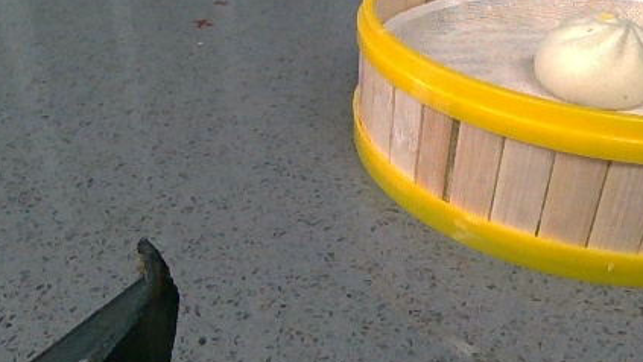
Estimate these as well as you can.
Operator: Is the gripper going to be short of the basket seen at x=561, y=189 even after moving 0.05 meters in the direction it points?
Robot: yes
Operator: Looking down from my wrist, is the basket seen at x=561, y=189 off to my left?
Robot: no
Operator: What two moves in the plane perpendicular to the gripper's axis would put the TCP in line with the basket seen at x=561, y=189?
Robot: right by 0.056 meters, down by 0.042 meters
